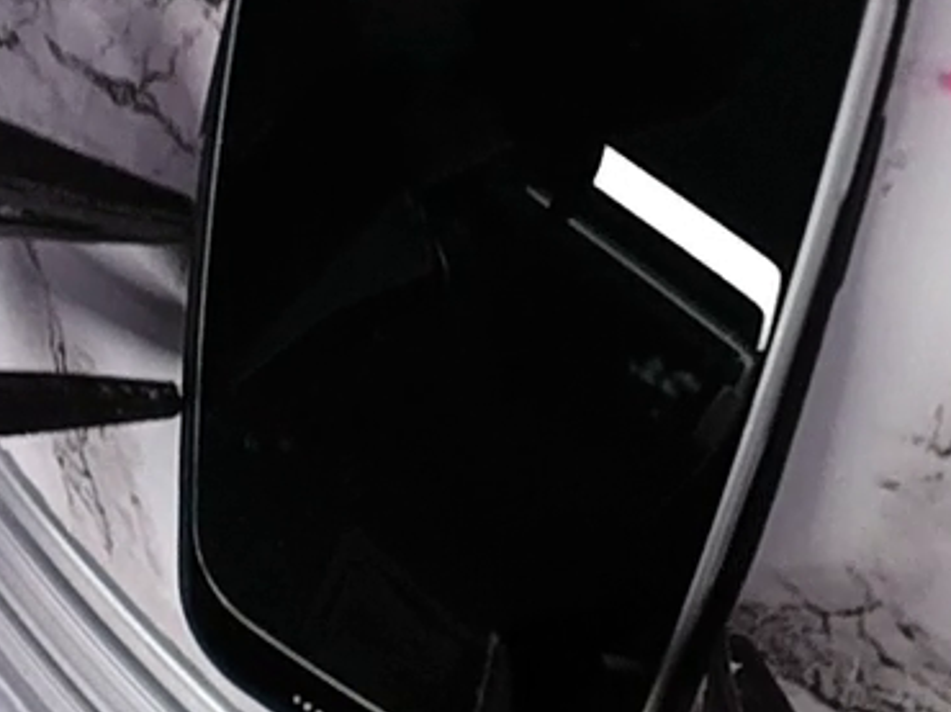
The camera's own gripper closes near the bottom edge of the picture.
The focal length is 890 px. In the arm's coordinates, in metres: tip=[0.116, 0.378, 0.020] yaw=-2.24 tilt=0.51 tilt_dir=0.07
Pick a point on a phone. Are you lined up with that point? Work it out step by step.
Phone: pixel (543, 129)
Spot straight below the gripper: (608, 682)
Offset right in the image ≈ -0.003 m
Offset up in the image ≈ 0.062 m
Image right, in the arm's axes = (cos(yaw), sin(yaw)) = (cos(-2.24), sin(-2.24)) = (-0.620, -0.784)
Image up, in the arm's axes = (-sin(yaw), cos(yaw)) = (0.784, -0.620)
Move = offset right * image right + offset up * image up = -0.003 * (-0.620, -0.784) + 0.062 * (0.784, -0.620) = (0.050, -0.036) m
New position = tip + move = (0.116, 0.378) + (0.050, -0.036) = (0.166, 0.342) m
Length of the move = sqrt(0.050^2 + (-0.036)^2) = 0.062 m
Lined up (within 0.02 m)? 0.062 >= 0.02, so no
